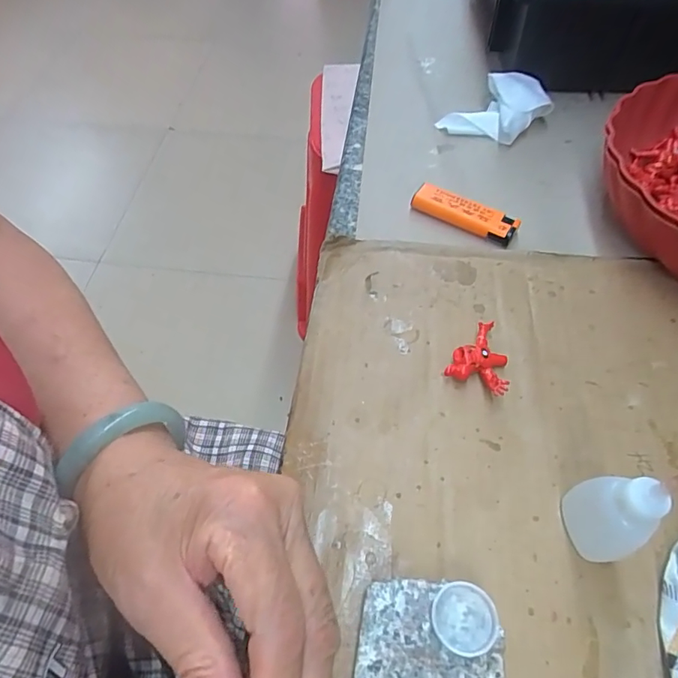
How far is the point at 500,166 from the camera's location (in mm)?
426

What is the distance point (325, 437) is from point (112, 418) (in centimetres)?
11.0

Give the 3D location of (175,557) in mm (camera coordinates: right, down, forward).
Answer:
(-56, 75, 165)

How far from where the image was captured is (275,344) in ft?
4.310

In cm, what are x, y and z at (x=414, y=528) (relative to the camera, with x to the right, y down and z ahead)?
(3.8, 9.6, 24.4)

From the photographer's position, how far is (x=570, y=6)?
40.8cm

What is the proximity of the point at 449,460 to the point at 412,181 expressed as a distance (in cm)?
24.7

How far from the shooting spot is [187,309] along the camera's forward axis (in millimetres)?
1347

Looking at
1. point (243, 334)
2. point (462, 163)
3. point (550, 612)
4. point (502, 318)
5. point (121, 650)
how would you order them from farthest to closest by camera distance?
point (243, 334) > point (462, 163) > point (502, 318) > point (121, 650) > point (550, 612)

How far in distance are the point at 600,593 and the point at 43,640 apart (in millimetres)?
232

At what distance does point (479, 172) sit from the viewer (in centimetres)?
42.1

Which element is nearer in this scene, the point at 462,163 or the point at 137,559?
the point at 137,559

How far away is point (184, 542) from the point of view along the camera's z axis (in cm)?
16.6

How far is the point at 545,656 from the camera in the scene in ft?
0.705

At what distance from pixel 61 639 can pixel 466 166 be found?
0.413 metres

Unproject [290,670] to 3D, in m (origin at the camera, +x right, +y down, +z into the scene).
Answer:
(-0.015, 0.101, 0.146)

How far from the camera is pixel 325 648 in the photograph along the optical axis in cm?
16.0

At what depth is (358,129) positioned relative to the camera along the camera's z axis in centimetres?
43.7

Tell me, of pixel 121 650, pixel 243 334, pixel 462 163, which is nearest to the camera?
pixel 121 650

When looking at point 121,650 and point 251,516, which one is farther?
point 121,650

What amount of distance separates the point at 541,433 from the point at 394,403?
0.275 feet

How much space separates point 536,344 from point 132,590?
0.253m

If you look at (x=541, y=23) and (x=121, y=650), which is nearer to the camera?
(x=121, y=650)
